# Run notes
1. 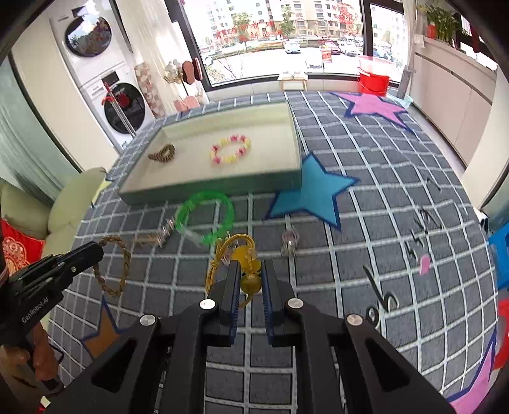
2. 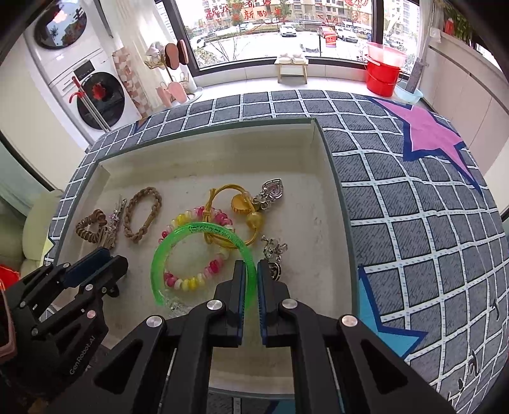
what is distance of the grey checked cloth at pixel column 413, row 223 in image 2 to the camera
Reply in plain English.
Depth: 12.9 cm.

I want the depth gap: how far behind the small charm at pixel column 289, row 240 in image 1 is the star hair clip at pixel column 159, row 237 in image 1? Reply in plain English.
About 3.7 cm further away.

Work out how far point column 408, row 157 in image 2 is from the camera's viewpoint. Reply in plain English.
Roughly 16.2 cm.

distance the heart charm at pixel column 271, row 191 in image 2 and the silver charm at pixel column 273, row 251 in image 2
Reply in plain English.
Best guess: 5.1 cm.

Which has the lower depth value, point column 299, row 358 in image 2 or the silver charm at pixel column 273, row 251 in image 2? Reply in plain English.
point column 299, row 358 in image 2

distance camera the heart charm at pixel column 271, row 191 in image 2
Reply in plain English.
About 15.9 cm.

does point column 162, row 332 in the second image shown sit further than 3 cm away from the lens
Yes

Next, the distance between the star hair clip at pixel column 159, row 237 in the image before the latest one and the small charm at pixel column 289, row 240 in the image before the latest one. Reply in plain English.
About 16.5 cm.

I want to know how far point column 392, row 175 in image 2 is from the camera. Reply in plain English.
Roughly 15.4 cm.

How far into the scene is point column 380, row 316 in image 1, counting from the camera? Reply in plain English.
Roughly 13.7 cm.

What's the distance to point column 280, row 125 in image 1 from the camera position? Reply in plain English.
Point column 280, row 125 in image 1 sits about 33.2 cm away.

